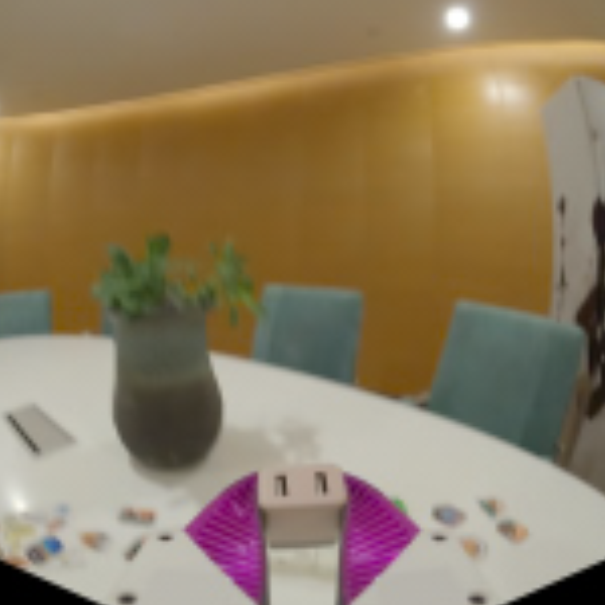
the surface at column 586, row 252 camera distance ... 0.89 m
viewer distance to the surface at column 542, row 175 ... 1.79 m
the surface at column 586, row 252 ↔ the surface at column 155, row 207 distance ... 3.17 m
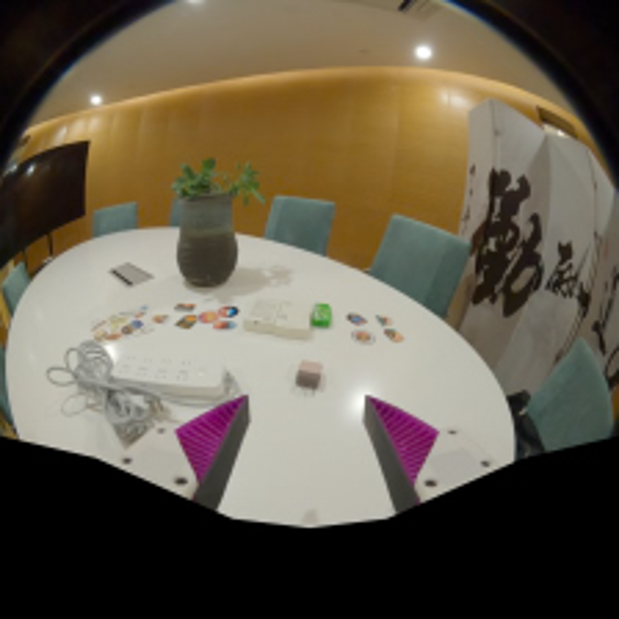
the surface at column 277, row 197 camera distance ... 1.57 m
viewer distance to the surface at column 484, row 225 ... 0.91 m
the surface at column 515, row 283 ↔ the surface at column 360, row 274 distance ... 0.92 m
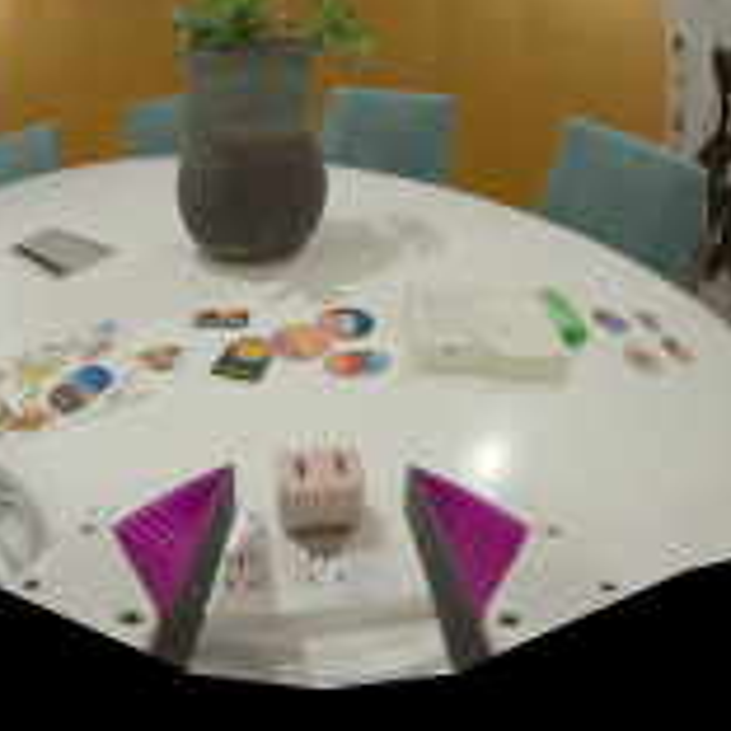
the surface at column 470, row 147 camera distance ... 2.20 m
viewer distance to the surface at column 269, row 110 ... 0.38 m
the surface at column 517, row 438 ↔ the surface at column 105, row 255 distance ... 0.60 m
